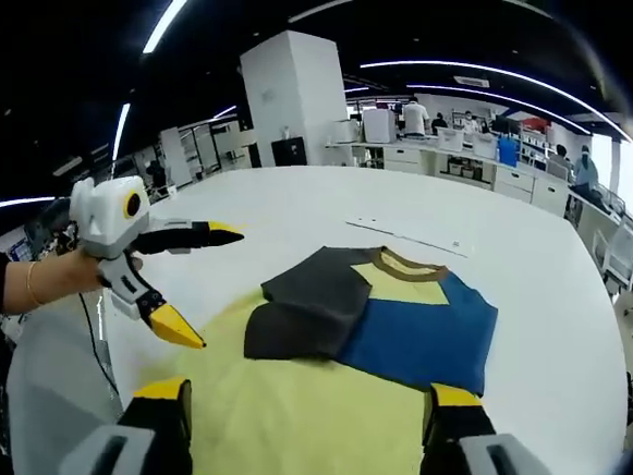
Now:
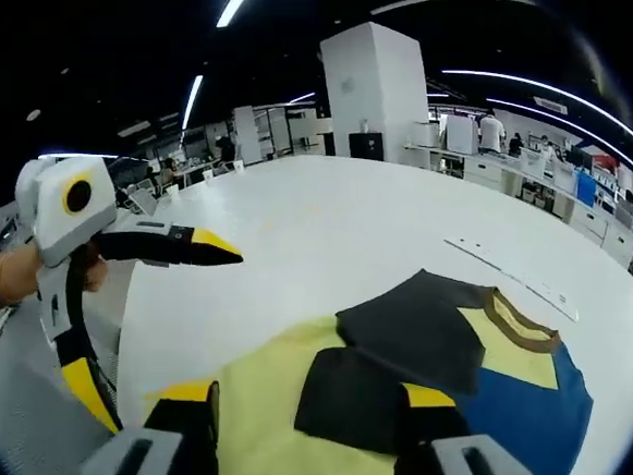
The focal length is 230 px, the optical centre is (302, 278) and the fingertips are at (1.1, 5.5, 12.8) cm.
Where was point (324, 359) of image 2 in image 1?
[257, 313]
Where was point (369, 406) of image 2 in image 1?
[290, 333]
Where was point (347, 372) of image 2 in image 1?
[273, 316]
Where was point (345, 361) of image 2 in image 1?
[271, 310]
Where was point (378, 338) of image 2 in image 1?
[291, 293]
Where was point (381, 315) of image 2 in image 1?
[292, 279]
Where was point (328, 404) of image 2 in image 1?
[264, 338]
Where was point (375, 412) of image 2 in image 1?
[295, 335]
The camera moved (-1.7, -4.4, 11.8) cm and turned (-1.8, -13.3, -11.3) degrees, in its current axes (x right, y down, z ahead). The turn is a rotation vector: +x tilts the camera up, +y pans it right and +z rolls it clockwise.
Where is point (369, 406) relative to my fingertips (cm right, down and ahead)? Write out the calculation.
Match in image 1: (290, 333)
Lens distortion: too large to triangulate
Estimated depth ≈ 16.0 cm
Right of the camera ≈ 5.5 cm
Down from the camera ≈ 10.4 cm
Offset = (right, down, depth) - fingertips = (5.5, 10.4, 16.0) - (1.1, 5.5, 12.8) = (4.4, 4.9, 3.2) cm
Would the fingertips close on that exact spot? no
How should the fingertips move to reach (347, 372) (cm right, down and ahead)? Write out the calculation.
Match in image 1: (273, 316)
Lens distortion: too large to triangulate
Estimated depth ≈ 18.9 cm
Right of the camera ≈ 3.9 cm
Down from the camera ≈ 8.3 cm
Offset = (right, down, depth) - fingertips = (3.9, 8.3, 18.9) - (1.1, 5.5, 12.8) = (2.8, 2.8, 6.1) cm
Would the fingertips close on that exact spot? no
